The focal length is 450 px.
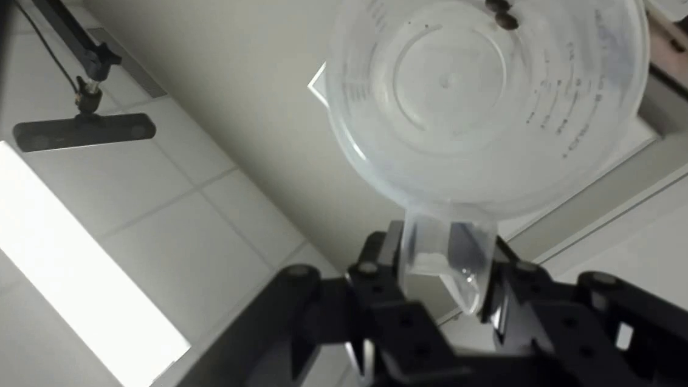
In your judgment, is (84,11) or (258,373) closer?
(258,373)

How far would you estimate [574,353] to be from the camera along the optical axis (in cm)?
8.6

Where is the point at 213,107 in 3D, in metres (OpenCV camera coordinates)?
(-0.736, -0.485, 2.511)

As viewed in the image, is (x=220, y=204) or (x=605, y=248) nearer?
(x=605, y=248)

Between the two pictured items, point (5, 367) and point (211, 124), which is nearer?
point (5, 367)

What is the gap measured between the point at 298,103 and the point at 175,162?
715 millimetres

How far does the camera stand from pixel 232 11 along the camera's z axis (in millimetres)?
2230

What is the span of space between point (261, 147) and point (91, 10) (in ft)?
4.08

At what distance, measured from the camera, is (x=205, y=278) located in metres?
2.15

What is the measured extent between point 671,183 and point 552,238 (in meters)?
0.52

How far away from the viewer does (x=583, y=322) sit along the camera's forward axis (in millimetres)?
96

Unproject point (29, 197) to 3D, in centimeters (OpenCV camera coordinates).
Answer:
(-125.8, 1.5, 179.0)

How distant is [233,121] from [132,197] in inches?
27.27

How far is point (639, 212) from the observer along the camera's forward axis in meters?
1.74

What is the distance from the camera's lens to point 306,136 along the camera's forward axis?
7.794 feet

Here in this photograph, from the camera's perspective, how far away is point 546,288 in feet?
0.39

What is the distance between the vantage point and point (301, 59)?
7.218 ft

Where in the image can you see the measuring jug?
[449,76]
